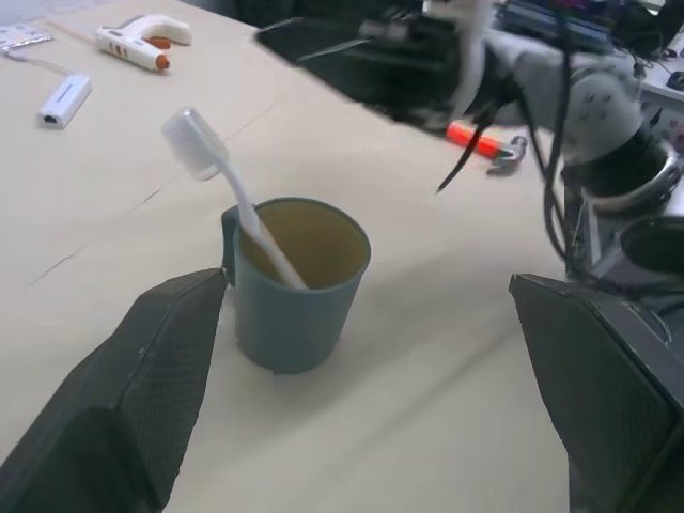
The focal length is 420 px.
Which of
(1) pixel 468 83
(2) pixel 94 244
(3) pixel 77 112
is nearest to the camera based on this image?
(1) pixel 468 83

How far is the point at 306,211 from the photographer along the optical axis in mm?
269

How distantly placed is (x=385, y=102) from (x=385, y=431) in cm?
20.6

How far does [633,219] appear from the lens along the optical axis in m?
0.322

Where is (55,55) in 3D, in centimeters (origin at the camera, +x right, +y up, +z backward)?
(-39.7, 28.4, -58.3)

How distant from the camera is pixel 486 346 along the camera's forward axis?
347mm

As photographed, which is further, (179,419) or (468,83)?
(468,83)

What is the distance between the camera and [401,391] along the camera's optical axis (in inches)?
11.88

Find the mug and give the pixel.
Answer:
[291, 329]

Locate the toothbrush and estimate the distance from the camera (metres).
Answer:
(249,218), 0.240 metres

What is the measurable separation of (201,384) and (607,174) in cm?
34.0

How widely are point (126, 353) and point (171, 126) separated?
182 mm

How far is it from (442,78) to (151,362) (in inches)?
8.96

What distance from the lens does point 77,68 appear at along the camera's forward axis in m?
0.569

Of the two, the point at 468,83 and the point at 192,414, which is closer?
the point at 192,414

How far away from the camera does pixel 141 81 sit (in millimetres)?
577

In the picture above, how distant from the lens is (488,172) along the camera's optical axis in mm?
553

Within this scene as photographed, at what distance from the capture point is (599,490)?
6.8 centimetres

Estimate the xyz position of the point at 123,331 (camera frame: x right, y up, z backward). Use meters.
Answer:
(-0.035, -0.012, -0.067)
